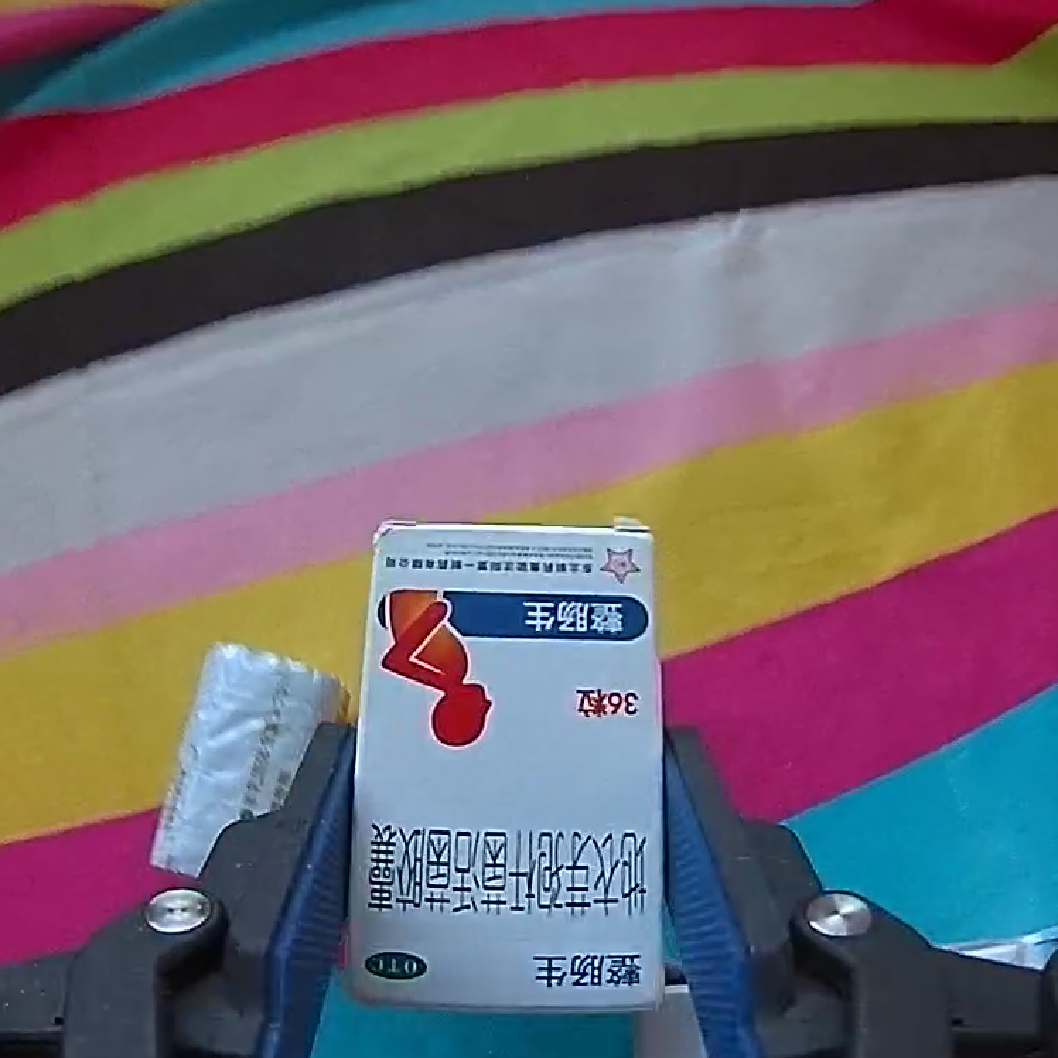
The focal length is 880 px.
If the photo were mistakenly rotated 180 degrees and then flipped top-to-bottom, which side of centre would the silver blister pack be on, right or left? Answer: right
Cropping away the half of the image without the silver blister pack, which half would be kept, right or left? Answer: left
